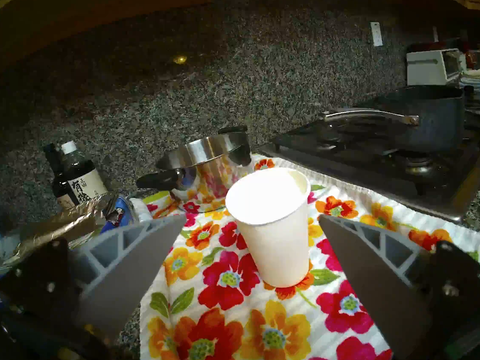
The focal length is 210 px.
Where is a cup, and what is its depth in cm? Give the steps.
Pixel: (266, 202)
Edges: (265, 281), (268, 168)
Span in the image = sqrt((268 - 265)^2 + (281 - 168)^2) = 113 px
Actual span ≈ 12.3 cm
Depth = focal length * actual span / span in the image = 210 * 12.3 / 113 = 22.9 cm
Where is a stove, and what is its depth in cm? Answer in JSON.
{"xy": [355, 151], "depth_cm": 43.5}
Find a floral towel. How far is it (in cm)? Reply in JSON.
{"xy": [210, 315], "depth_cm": 19.6}
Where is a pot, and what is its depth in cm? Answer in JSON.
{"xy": [199, 171], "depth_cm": 33.5}
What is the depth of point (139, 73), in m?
0.503
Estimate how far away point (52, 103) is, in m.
0.423
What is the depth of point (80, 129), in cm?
46.9
